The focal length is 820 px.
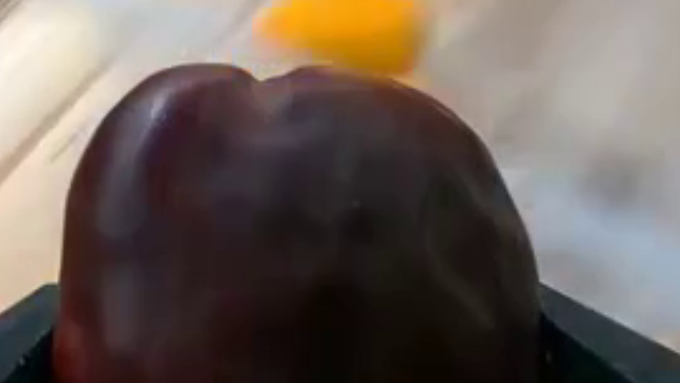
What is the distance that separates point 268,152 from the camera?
0.281 ft

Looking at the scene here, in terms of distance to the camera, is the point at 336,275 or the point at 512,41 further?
the point at 512,41

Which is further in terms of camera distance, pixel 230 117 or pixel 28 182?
pixel 28 182

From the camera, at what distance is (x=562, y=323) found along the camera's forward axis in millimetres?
95

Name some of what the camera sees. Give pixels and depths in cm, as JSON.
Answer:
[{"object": "dark maroon round fruit", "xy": [288, 331], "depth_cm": 8.0}]

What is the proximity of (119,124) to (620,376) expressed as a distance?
5.8 centimetres

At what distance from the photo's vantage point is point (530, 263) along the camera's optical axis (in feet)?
0.333

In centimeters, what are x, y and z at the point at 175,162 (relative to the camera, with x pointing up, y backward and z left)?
(0.3, -8.5, 1.7)

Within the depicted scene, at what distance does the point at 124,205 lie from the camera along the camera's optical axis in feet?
0.276

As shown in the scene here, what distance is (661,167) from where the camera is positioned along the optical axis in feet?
1.357

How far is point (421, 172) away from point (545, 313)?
23mm

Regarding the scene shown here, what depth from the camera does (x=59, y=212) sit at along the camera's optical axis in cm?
36.7

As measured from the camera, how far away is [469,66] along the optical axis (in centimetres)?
43.2

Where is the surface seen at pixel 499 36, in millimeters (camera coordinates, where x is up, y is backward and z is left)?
(81, -444, -82)

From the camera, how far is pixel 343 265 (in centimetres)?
8.3

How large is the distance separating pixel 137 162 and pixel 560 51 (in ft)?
1.270

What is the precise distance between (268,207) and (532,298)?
35 mm

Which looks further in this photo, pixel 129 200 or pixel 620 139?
pixel 620 139
